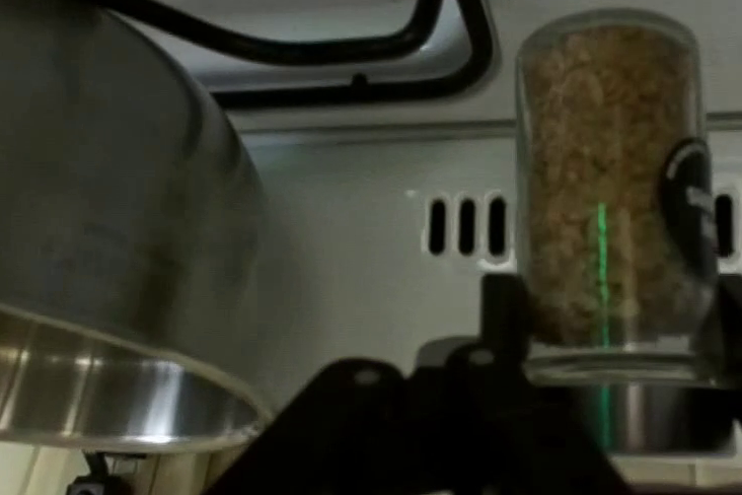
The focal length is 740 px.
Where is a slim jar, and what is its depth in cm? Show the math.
Position in the image: (614, 225)
Opposite edges: (522, 198), (710, 195)
Apparent size = √((710 - 522)² + (198 - 195)²) = 188 px
Actual size ≈ 4.0 cm
Depth = focal length · actual size / apparent size = 740 · 4.0 / 188 = 15.7 cm
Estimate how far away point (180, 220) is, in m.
0.163
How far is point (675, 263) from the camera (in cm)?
14.8
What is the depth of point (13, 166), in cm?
13.5
